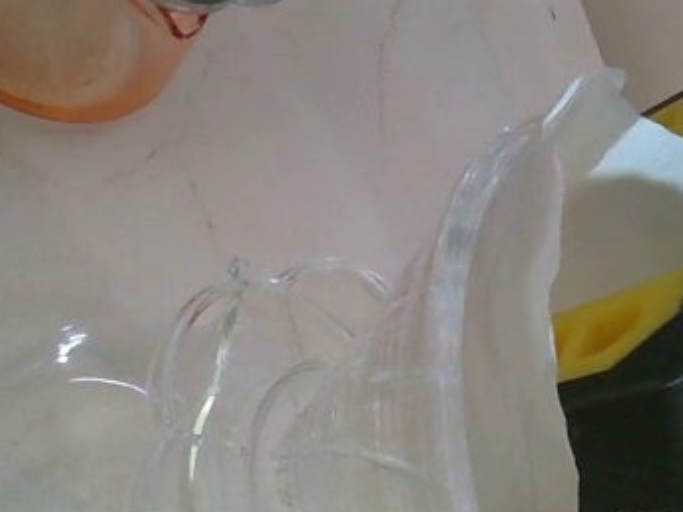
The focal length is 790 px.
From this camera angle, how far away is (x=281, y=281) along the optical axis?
322mm

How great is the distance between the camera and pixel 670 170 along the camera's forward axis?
0.420 ft

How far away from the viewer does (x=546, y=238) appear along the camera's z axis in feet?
0.318

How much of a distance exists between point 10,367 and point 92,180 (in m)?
0.072

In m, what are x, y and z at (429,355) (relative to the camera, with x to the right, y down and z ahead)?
(0.011, 0.012, 0.096)

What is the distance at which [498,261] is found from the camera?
0.320ft

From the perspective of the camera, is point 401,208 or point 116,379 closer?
point 116,379

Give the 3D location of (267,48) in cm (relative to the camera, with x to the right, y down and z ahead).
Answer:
(-3.3, -9.4, 36.1)

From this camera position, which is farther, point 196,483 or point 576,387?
point 196,483

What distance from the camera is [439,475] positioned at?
0.093m

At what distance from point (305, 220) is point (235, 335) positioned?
0.229 feet

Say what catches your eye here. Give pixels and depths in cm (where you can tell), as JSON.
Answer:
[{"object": "clear plastic dripper", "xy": [345, 467]}, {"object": "white paper coffee filter", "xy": [668, 198], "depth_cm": 13.1}]

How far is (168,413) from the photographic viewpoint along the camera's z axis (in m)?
0.272

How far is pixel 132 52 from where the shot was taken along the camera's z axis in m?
0.305

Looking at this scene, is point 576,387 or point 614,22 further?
point 614,22

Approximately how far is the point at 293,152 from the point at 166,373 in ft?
0.406

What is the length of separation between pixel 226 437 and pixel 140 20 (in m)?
0.165

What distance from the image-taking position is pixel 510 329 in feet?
0.315
